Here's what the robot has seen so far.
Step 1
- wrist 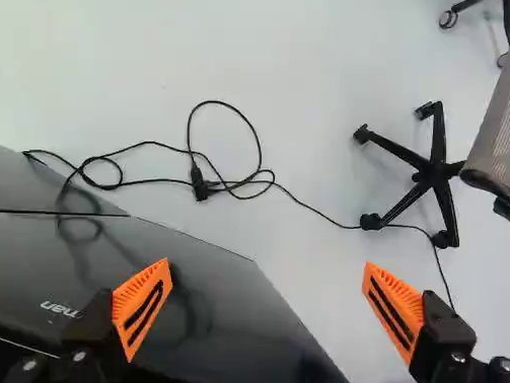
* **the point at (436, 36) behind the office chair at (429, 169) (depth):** 26 cm
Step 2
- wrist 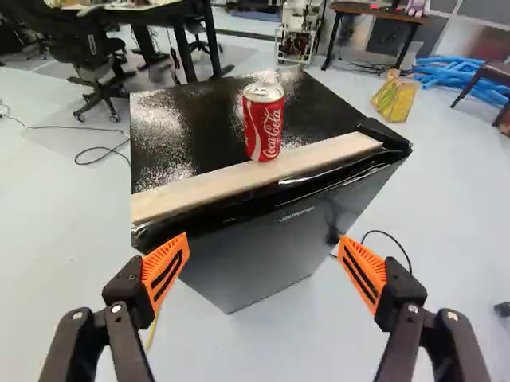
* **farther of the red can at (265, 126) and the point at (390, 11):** the point at (390, 11)
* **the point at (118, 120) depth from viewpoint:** 175 cm
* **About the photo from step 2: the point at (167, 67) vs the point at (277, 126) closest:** the point at (277, 126)
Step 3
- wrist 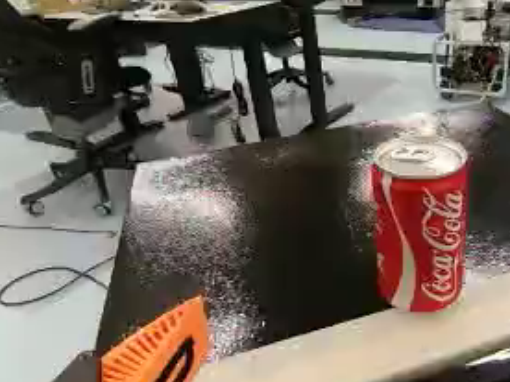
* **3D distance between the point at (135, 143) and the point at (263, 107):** 103 cm
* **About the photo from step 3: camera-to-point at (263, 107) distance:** 231 cm
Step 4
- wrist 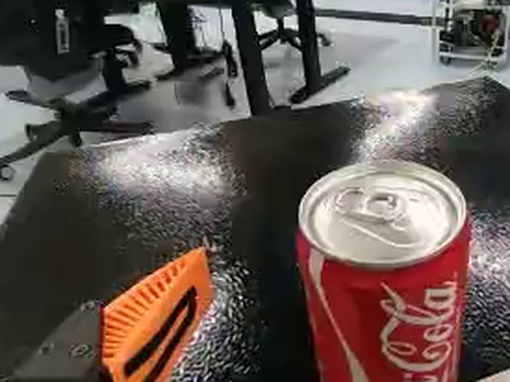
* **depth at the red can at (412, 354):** 14 cm
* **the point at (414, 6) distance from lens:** 413 cm
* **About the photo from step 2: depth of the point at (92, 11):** 124 cm
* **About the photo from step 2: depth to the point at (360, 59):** 270 cm
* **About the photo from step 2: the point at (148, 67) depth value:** 257 cm
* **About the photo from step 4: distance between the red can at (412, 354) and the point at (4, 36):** 213 cm
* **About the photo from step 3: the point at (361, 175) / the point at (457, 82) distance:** 270 cm
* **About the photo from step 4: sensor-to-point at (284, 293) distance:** 27 cm
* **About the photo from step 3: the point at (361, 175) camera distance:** 47 cm
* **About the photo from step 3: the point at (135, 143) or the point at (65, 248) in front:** the point at (65, 248)
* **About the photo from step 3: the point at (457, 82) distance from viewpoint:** 277 cm
